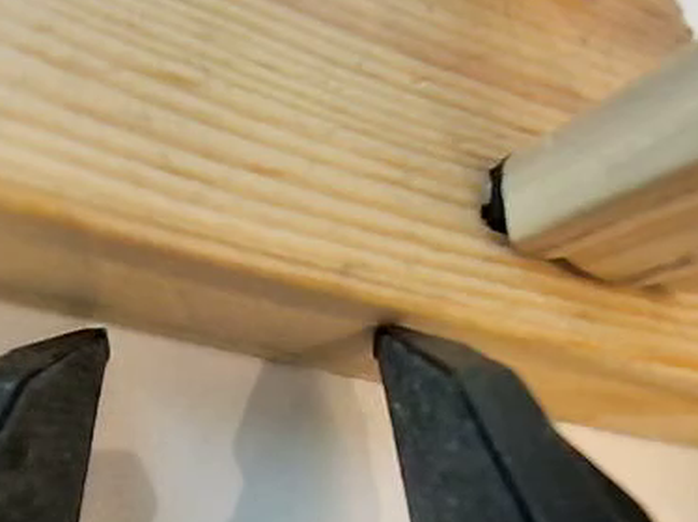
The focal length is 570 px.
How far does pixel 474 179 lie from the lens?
0.370 ft

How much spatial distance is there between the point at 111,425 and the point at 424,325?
0.197 ft

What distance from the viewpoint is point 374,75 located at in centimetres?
11.6

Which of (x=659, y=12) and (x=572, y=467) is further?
(x=659, y=12)

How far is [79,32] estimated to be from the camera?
0.091 metres

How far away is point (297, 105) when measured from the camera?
0.339ft

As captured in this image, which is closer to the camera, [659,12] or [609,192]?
[609,192]

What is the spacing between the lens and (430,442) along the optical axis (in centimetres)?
7.8

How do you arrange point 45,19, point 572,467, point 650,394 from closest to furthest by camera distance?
1. point 572,467
2. point 45,19
3. point 650,394

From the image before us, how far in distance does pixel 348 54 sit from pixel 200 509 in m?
0.091

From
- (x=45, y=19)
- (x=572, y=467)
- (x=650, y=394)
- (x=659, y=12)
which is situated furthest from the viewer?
(x=659, y=12)

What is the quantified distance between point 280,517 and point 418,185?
0.219 ft

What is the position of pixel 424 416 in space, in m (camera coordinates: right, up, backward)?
(0.011, -0.022, -0.081)

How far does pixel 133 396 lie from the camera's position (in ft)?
0.336

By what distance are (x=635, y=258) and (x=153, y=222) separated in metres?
0.083

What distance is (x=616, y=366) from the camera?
0.365 ft

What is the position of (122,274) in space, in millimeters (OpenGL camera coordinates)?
(-37, -2, -88)

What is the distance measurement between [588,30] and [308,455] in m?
0.129

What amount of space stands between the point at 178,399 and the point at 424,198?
0.060 metres

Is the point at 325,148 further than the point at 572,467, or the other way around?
the point at 325,148

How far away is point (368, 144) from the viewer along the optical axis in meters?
0.105

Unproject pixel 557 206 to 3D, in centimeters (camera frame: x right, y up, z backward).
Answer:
(3.3, 0.9, -9.9)

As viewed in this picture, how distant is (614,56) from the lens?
0.161 metres
